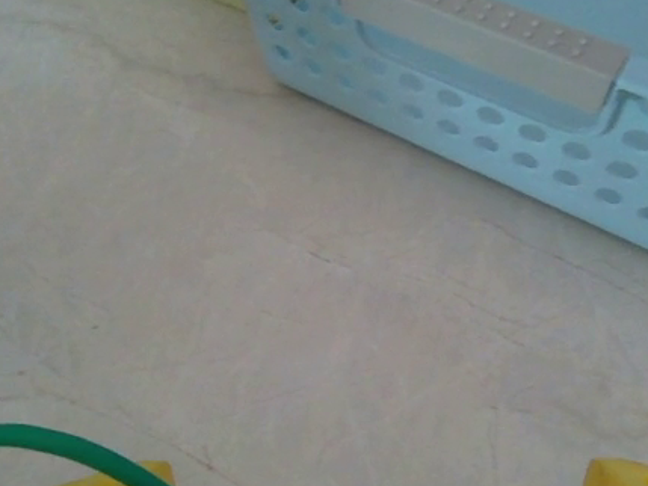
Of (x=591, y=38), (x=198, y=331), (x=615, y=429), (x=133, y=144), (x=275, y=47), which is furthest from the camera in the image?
(x=133, y=144)

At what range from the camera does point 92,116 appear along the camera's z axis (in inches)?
10.36

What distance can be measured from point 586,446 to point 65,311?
0.600ft

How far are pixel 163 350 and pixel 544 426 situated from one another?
0.129 m

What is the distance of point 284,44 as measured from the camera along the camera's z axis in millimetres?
227

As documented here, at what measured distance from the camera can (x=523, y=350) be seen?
19.1 cm

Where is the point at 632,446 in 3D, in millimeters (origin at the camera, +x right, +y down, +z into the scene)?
(95, 62, 172)

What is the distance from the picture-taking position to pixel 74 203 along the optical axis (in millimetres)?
242

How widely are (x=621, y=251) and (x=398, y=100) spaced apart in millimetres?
96

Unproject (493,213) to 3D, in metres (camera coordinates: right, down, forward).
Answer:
(0.063, -0.011, 0.217)

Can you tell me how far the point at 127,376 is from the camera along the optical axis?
20.4 centimetres

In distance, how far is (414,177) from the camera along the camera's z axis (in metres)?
0.229

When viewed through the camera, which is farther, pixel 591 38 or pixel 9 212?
pixel 9 212

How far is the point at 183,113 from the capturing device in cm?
25.8

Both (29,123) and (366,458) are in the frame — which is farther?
(29,123)

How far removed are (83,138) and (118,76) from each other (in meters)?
0.035

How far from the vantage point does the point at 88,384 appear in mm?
204

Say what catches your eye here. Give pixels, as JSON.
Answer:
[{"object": "green cable", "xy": [46, 432]}]
